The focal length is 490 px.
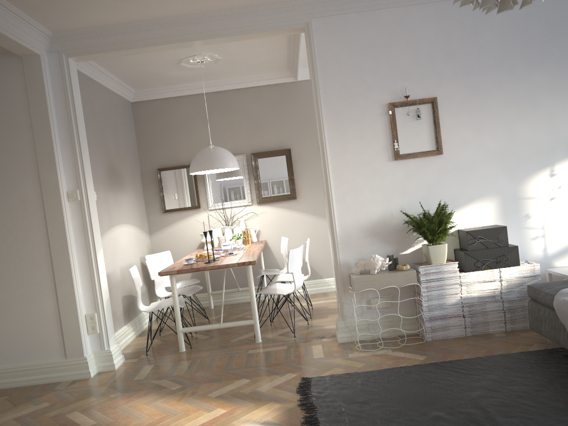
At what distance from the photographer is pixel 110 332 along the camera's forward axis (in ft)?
13.7

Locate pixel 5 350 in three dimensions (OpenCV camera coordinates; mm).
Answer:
(-2269, 1061, 4012)

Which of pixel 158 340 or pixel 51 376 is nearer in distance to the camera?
pixel 51 376

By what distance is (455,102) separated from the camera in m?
4.01

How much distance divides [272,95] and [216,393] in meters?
3.93

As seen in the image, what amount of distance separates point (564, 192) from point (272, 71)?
137 inches

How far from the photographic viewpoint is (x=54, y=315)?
400 cm

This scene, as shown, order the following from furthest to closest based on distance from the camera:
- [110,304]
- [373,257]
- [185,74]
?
1. [185,74]
2. [110,304]
3. [373,257]

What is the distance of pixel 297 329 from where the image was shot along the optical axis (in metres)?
4.65

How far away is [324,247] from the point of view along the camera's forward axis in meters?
6.22

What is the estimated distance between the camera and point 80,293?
4.03 meters

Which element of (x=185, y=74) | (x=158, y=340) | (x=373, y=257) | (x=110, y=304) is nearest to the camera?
(x=373, y=257)

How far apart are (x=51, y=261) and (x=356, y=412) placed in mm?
2695

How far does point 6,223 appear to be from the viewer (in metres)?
3.96

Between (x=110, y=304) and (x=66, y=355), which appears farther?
(x=110, y=304)

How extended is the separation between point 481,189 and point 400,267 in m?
0.98

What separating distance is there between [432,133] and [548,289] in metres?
1.49

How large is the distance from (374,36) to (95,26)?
7.33 ft

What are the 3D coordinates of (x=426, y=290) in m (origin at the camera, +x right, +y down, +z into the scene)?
(1.11, 0.55, 3.83)

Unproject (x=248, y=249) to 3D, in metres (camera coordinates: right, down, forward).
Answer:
(-0.39, 0.31, 5.31)

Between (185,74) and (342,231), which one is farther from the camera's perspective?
(185,74)

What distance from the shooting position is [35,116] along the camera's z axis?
12.8 ft

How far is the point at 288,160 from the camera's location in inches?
242
